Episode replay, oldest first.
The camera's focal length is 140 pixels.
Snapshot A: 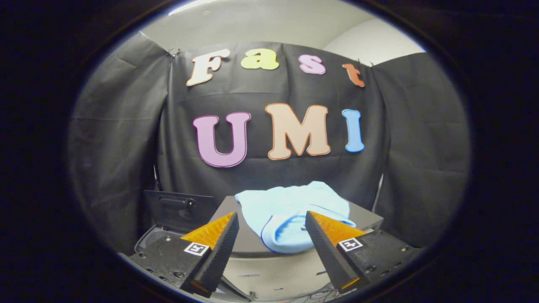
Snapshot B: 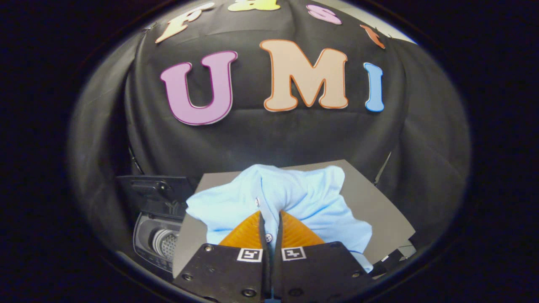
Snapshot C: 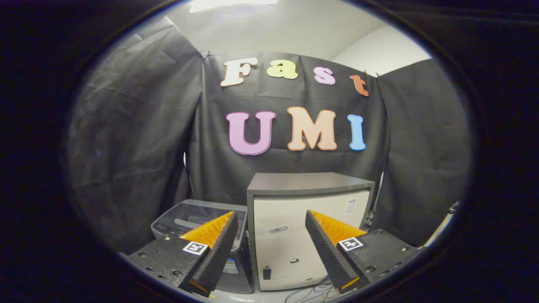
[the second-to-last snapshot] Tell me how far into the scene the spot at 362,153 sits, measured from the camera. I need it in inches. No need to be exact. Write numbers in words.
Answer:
twenty-two inches
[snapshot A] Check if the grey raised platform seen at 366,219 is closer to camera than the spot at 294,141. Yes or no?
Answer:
yes
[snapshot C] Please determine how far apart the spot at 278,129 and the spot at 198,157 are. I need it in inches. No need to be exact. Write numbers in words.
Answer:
eighteen inches
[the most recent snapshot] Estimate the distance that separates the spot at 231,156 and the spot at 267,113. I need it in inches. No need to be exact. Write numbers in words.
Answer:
thirteen inches
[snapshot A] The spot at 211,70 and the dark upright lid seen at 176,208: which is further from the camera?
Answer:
the spot at 211,70
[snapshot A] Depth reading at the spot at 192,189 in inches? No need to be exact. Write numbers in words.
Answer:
twenty-three inches
